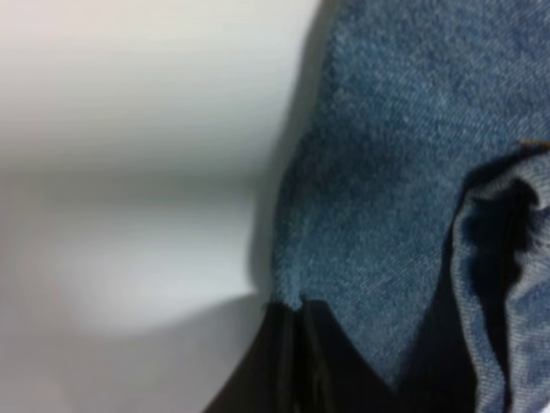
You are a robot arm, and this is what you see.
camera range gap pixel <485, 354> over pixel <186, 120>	1.0 inches
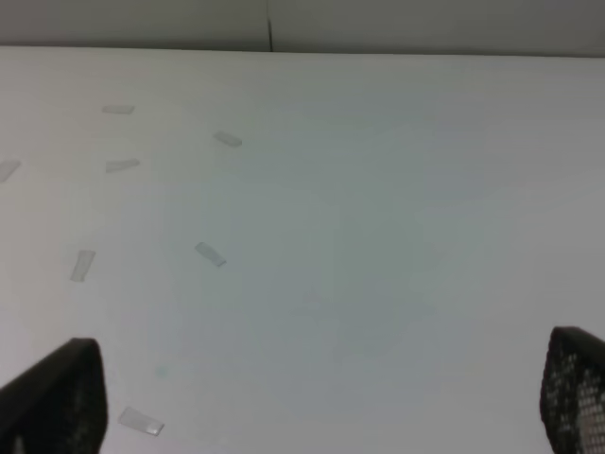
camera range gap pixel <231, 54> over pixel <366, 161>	4.8 inches
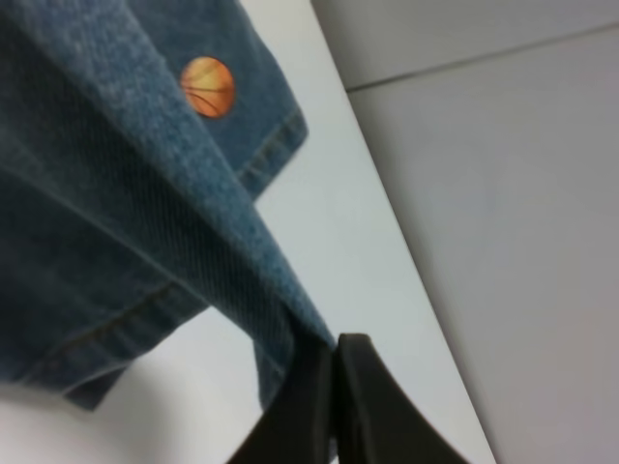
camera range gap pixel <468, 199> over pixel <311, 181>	2.7 inches
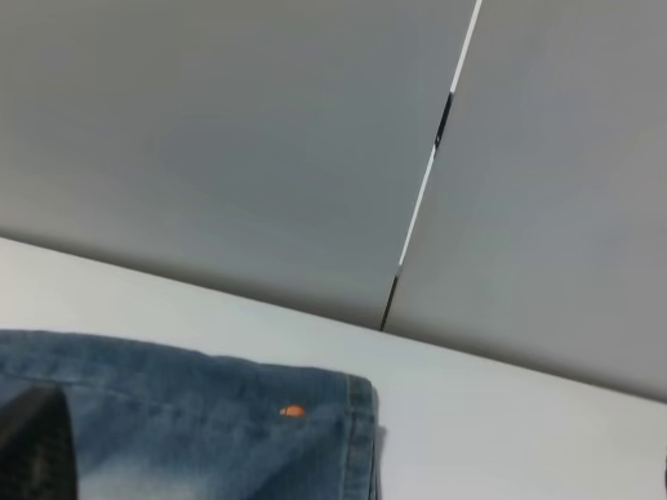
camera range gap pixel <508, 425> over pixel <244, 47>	3.8 inches
